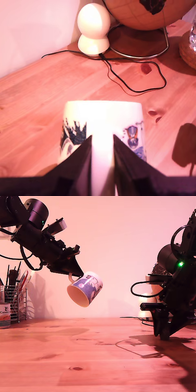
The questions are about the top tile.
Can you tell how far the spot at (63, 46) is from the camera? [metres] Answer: The camera is 0.513 m from the spot at (63, 46).
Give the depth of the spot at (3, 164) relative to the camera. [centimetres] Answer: 28.8 cm or so.
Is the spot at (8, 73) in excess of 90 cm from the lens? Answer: No
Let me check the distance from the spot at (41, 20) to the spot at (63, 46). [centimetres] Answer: Looks like 10.1 cm.
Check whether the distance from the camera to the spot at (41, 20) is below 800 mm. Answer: Yes
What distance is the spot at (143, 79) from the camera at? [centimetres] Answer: 43.1 cm from the camera.
